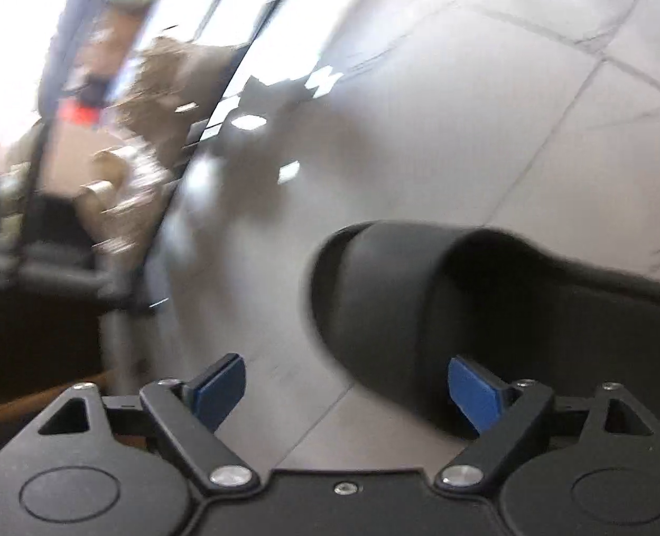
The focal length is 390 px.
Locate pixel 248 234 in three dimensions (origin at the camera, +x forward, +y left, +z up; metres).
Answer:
(0.481, 0.101, 0.041)

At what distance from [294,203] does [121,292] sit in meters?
0.35

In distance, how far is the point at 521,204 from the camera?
0.22 m

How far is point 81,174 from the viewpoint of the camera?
2.481ft

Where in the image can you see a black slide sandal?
(531, 324)

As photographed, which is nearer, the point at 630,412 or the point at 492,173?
the point at 630,412

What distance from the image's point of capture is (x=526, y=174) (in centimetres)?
22.3

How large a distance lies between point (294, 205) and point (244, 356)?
18.4 centimetres

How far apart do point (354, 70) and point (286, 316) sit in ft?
0.86

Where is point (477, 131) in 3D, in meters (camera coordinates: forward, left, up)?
(0.254, -0.103, 0.096)

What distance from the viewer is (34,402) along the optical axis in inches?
19.81

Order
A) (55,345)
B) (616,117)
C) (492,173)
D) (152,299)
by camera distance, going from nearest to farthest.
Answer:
1. (616,117)
2. (492,173)
3. (152,299)
4. (55,345)

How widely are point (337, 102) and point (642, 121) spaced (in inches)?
11.43

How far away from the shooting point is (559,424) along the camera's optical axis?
7.8 centimetres

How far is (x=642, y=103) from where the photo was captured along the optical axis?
162 millimetres

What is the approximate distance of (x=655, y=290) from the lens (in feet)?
0.49

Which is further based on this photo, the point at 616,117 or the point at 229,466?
the point at 616,117

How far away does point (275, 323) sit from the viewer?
16.10 inches
